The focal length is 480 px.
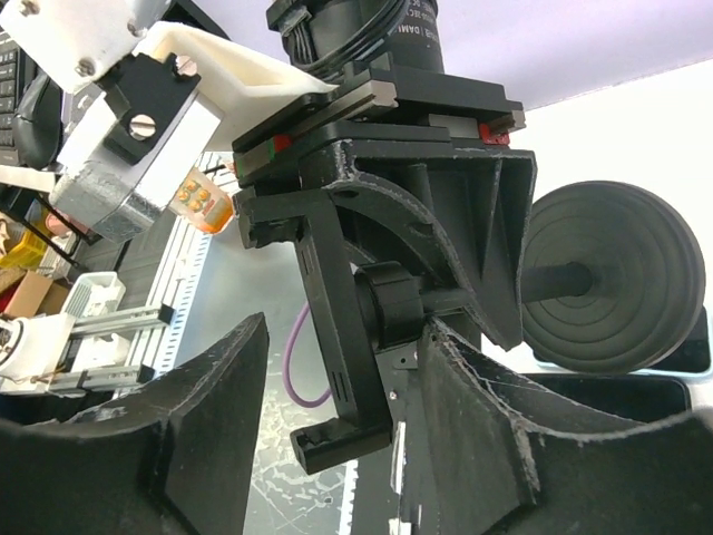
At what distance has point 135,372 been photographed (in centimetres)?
75.3

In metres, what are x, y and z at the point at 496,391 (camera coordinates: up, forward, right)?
(-0.022, 0.086, 0.025)

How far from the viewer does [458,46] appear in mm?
653

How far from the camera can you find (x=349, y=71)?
138 mm

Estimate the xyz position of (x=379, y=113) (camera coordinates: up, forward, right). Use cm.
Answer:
(4.4, 13.7, 0.6)

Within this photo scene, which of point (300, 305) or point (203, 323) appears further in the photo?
point (203, 323)

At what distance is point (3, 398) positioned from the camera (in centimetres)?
92.4

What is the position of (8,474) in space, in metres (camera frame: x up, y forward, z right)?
(-0.017, 0.038, -0.028)

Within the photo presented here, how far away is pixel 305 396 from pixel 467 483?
538 millimetres

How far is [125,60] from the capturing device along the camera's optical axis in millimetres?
105

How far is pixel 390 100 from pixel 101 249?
2.92 meters

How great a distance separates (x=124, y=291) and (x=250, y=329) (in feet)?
8.18

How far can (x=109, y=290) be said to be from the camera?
2.37 metres

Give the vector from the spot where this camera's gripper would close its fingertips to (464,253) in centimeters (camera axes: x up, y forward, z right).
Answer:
(2.3, 3.2, 4.5)

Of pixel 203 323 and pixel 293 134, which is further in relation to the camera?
pixel 203 323

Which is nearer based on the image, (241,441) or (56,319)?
(241,441)

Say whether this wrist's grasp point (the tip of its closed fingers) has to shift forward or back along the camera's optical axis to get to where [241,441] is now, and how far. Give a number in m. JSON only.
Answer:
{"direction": "back", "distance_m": 0.045}

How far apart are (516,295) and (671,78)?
0.54m

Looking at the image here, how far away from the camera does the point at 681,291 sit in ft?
0.76

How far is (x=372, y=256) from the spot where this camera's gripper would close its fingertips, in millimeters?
43

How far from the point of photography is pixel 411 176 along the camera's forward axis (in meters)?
0.16

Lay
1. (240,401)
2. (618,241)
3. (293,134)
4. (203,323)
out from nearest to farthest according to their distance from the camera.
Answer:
(240,401), (293,134), (618,241), (203,323)

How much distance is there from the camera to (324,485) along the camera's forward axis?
0.53 m

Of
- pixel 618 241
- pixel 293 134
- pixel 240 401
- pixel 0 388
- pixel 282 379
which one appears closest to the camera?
pixel 240 401

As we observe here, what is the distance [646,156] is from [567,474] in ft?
1.95

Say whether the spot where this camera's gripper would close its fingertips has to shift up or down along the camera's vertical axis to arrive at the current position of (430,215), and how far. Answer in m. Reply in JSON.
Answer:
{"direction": "up", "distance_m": 0.034}

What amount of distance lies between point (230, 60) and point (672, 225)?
0.22 meters
